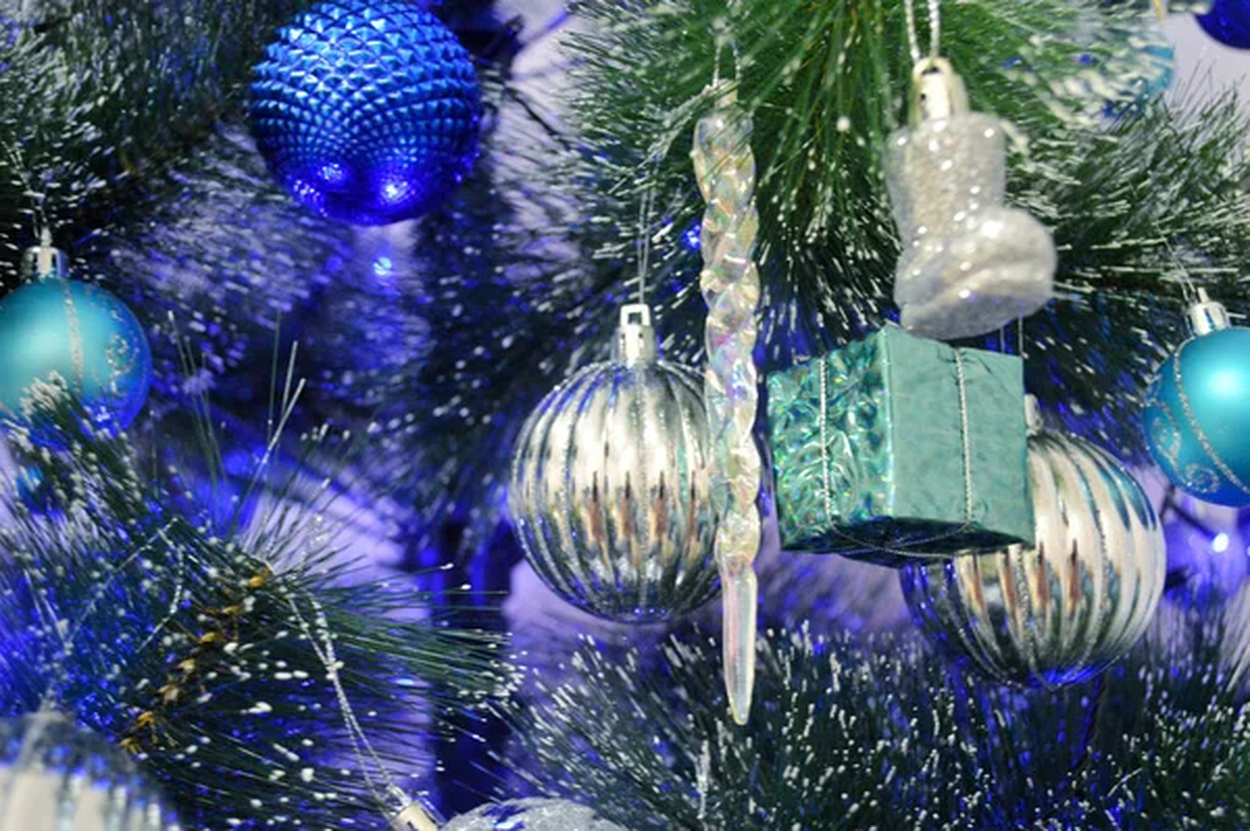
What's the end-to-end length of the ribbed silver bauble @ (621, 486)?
0.072 metres
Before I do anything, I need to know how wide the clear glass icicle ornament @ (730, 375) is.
0.011 metres
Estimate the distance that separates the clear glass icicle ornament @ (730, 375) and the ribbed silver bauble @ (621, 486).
0.051 metres
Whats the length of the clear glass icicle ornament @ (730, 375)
0.135 metres
